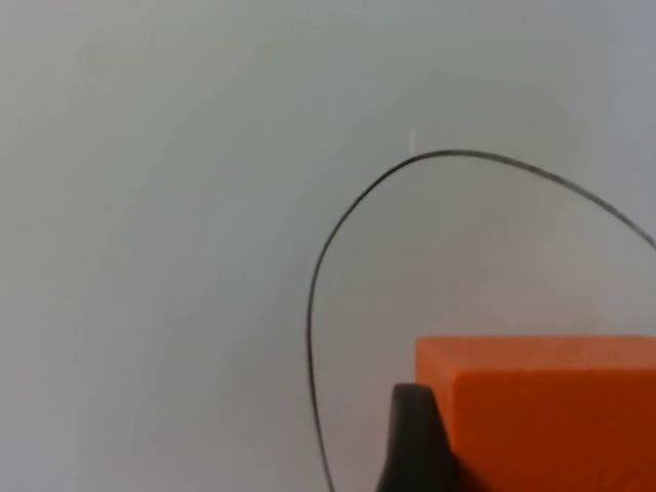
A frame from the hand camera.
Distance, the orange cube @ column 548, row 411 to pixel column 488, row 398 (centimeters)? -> Going straight from the orange cube @ column 548, row 411 to pixel column 488, row 398 covers 0.9 centimeters.
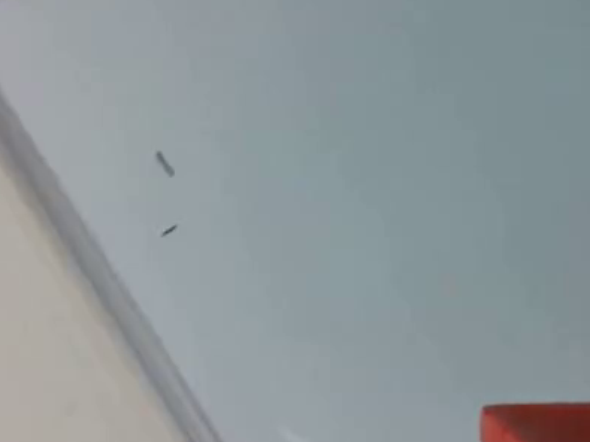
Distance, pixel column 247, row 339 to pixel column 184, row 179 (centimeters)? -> Going straight from pixel column 247, row 339 to pixel column 184, row 179 covers 9.3 centimeters.
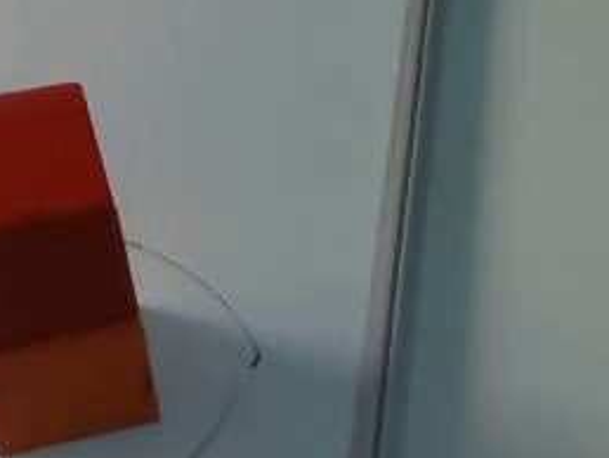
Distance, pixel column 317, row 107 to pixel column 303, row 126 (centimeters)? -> Going straight from pixel column 317, row 107 to pixel column 303, row 126 covers 1.1 centimeters.
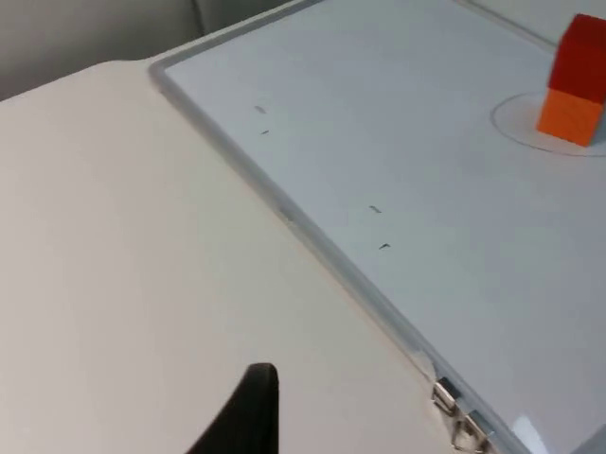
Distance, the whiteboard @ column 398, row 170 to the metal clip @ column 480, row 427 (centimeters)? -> Going straight from the whiteboard @ column 398, row 170 to the metal clip @ column 480, row 427 covers 24.8 centimeters.
